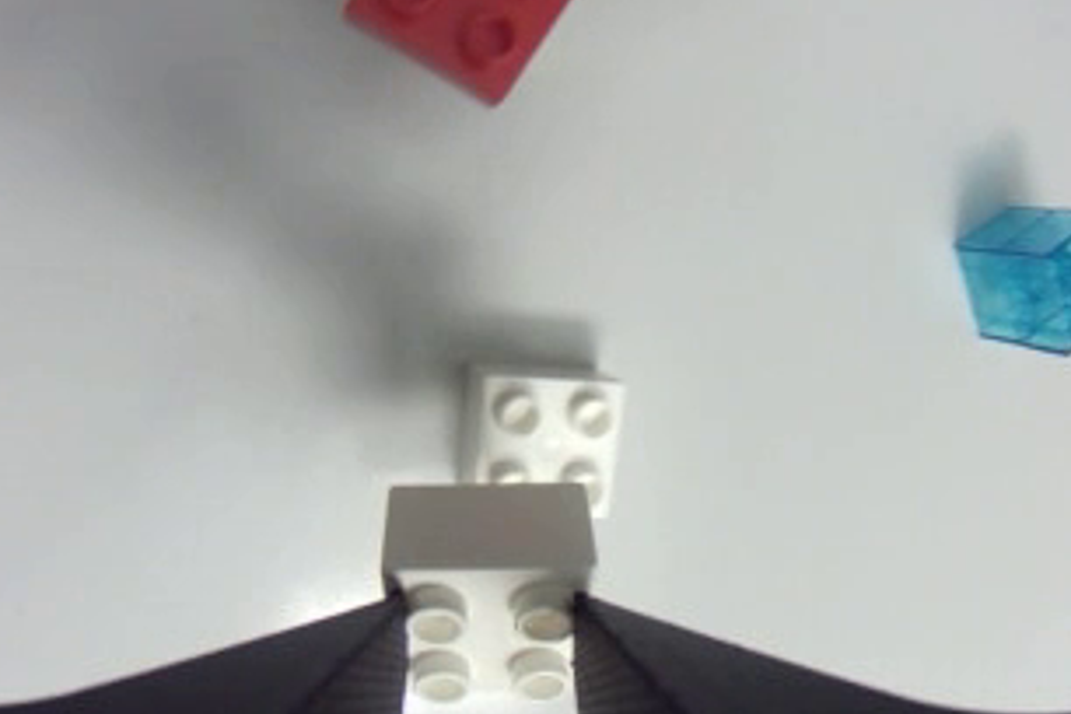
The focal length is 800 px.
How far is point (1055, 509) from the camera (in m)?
0.242
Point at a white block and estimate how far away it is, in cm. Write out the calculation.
Position in the image: (544, 414)
Edge pixels: (465, 427), (617, 447)
Size in the image = √((617 − 465)² + (447 − 427)²) = 153 px
Real size ≈ 3.4 cm
Depth = focal length × real size ÷ size in the image = 800 × 3.4 ÷ 153 = 17.8 cm
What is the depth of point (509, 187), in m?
0.177
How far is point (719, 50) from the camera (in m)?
0.179
